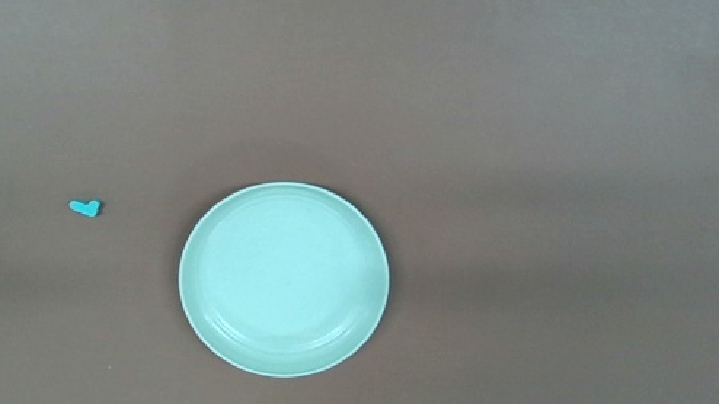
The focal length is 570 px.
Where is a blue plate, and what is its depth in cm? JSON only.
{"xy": [284, 271], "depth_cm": 55.0}
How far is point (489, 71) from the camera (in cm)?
50.1
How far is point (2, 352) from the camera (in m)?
0.577
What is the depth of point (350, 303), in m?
0.556
